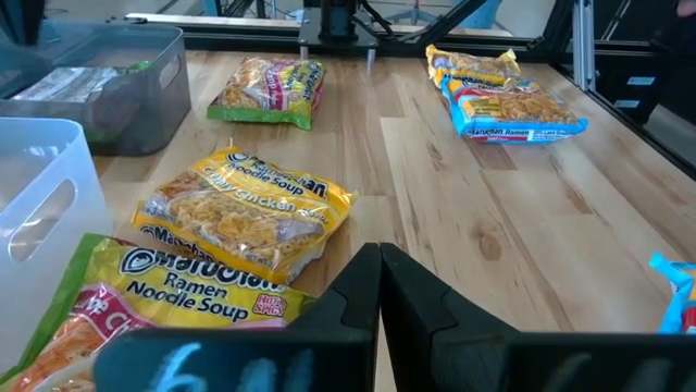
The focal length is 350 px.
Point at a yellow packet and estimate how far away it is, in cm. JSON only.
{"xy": [482, 72], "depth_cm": 46.1}
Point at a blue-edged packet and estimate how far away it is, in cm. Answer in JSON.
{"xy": [513, 114], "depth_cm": 37.5}
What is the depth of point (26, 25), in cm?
27.6
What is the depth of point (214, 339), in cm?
3.4
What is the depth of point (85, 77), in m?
0.375
